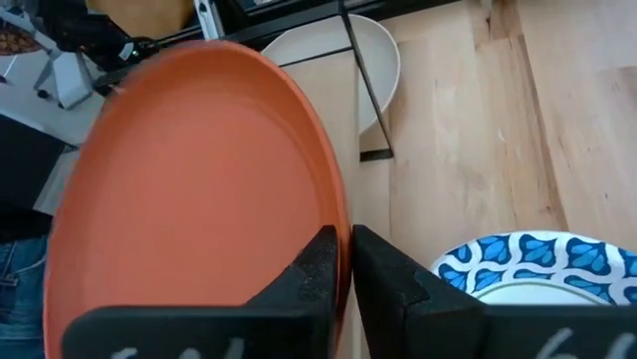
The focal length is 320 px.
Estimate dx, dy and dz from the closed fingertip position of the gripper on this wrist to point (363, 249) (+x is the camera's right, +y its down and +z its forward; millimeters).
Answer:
(2, 0, -20)

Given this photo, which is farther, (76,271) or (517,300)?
(517,300)

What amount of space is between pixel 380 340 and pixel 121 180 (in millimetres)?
169

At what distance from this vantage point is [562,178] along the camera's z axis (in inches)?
10.40

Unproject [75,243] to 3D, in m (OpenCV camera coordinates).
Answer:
(-0.135, 0.035, 0.178)

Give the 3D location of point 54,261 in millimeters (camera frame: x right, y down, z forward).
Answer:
(-143, 44, 173)

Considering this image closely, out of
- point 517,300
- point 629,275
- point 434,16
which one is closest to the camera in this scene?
point 629,275

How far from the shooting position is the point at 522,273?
9.35 inches

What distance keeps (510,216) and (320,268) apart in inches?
9.98

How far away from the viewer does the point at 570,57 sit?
0.299 m

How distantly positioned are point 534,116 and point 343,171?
224mm

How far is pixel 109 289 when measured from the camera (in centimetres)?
16.9

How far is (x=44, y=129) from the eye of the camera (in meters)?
2.055

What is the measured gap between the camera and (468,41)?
1.137 ft

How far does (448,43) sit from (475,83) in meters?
0.063

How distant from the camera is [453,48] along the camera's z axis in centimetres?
35.1

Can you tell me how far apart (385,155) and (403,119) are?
1.79 inches

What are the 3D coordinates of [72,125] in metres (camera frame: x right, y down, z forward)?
(-1.592, -0.365, 2.076)

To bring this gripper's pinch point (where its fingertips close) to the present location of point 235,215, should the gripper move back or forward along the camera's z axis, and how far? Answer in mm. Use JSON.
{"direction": "forward", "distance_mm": 37}

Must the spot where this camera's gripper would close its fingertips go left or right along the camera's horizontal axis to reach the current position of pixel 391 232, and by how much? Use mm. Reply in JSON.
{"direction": "right", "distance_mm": 59}

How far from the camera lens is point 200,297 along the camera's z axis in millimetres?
148

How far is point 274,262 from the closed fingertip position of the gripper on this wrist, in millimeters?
39

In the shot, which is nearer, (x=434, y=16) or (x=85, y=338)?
(x=85, y=338)

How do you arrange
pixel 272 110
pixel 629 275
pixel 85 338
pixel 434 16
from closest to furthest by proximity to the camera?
pixel 85 338, pixel 272 110, pixel 629 275, pixel 434 16

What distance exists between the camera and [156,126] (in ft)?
0.583

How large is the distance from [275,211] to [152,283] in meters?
0.081
